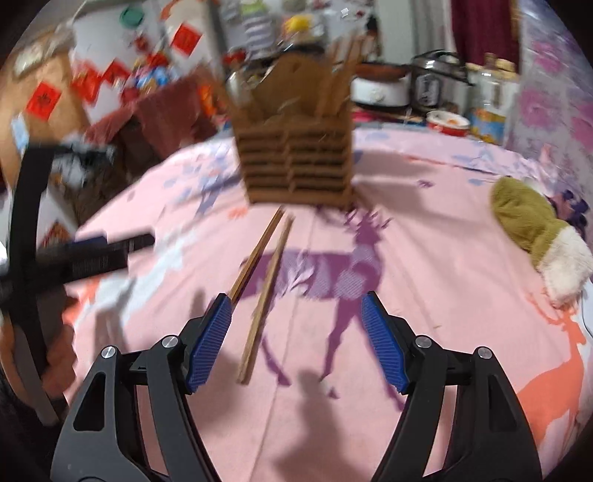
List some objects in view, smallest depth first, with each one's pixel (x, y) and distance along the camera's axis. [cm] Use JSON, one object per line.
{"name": "wooden chopstick", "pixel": [246, 366], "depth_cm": 14.7}
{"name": "wooden chopstick", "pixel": [341, 88], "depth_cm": 18.6}
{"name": "wooden chopstick", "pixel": [247, 271], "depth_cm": 21.7}
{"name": "brown wooden basket", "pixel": [293, 130], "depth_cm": 23.4}
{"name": "red and white bowl", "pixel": [444, 122], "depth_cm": 43.6}
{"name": "red cloth", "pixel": [168, 116], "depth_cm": 142.5}

